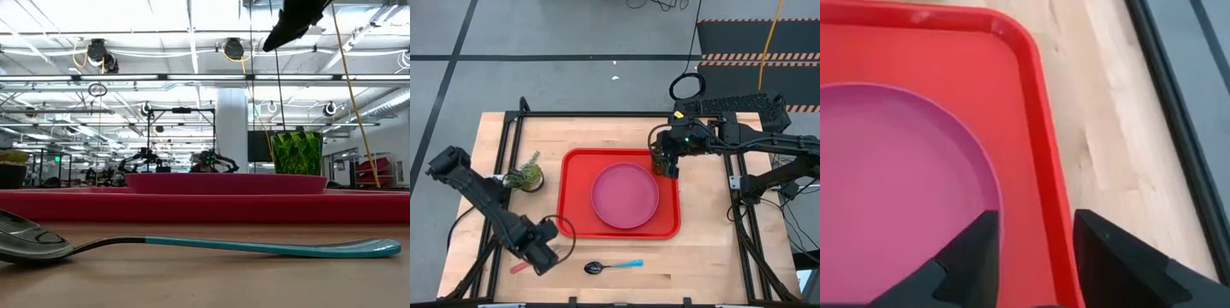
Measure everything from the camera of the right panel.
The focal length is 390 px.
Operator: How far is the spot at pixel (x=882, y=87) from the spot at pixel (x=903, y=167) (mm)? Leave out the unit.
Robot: 77
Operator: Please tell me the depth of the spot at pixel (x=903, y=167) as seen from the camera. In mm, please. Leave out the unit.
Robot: 354
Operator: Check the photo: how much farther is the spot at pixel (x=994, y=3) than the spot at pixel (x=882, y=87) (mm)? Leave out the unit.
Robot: 139
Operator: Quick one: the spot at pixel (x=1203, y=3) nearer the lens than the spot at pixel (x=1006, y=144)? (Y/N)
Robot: N
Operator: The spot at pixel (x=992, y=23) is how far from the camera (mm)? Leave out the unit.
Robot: 456
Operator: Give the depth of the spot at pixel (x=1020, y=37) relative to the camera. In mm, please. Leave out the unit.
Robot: 451
